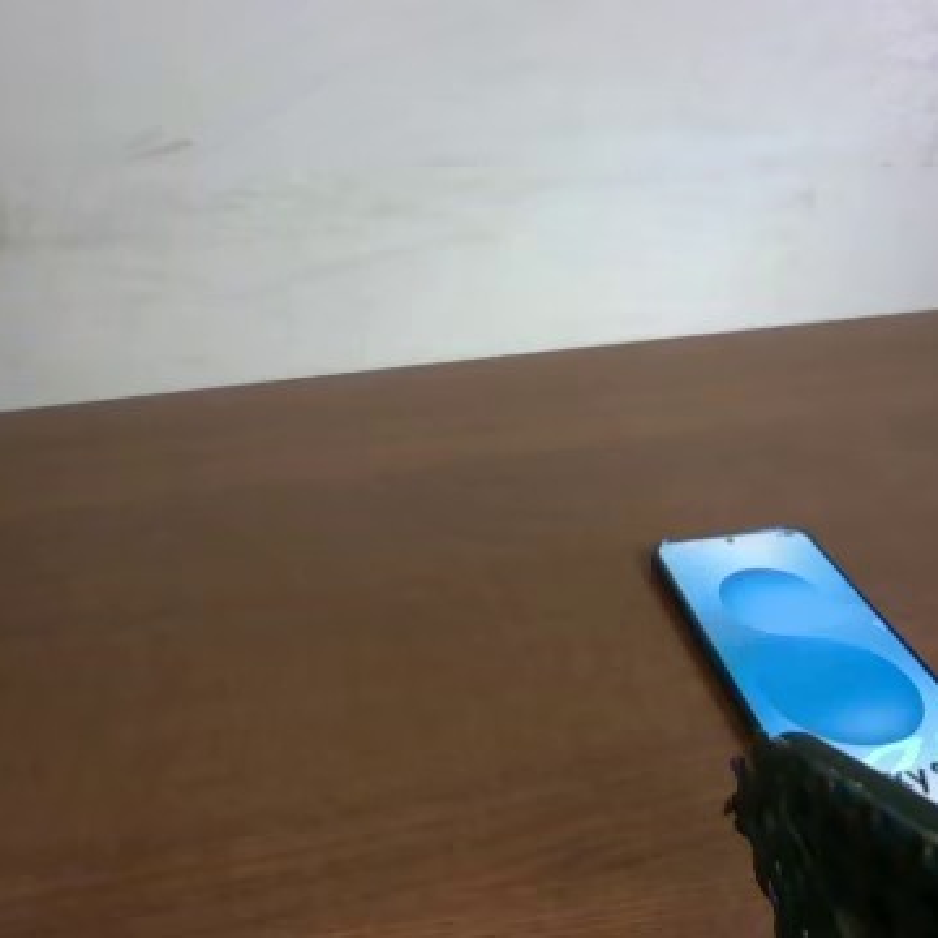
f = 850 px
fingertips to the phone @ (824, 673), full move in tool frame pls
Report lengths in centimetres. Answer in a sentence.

Using the gripper's own axes, the move from the fingertips to the phone @ (824, 673) is 17.6 cm to the right, 14.2 cm down and 18.8 cm forward.

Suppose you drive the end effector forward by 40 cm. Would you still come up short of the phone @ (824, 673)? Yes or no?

no

